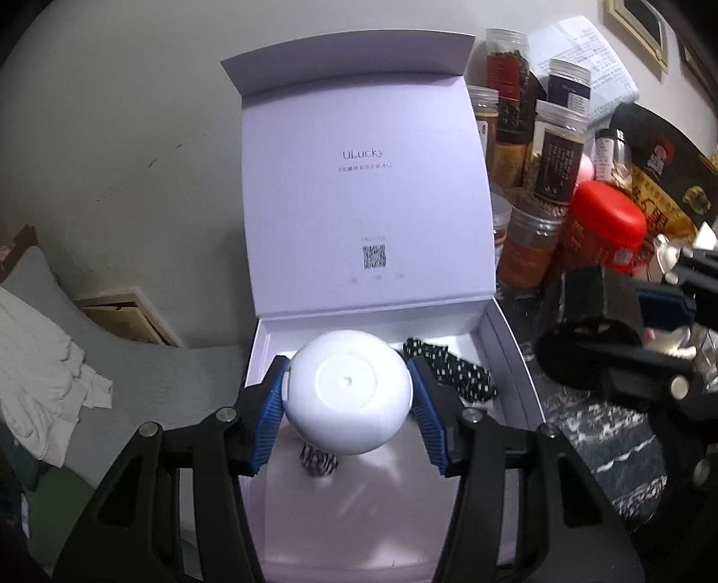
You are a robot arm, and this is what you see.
depth reading for the open white box at column 511, row 358:
19.8 centimetres
the spot at column 248, row 406 depth (from camera):
8.1 centimetres
camera-to-spot at column 443, row 255 distance:
22.7 centimetres
depth at the spot at column 466, row 210:
21.9 centimetres
the spot at column 300, row 338 depth estimate:
26.3 centimetres
larger camera distance the spot at column 155, row 358 or the spot at column 408, row 249:
The spot at column 155, row 358
the spot at column 559, row 336 distance to camera:
6.5 centimetres
d(the spot at column 559, row 336, the open white box at column 511, row 358):
15.9 centimetres
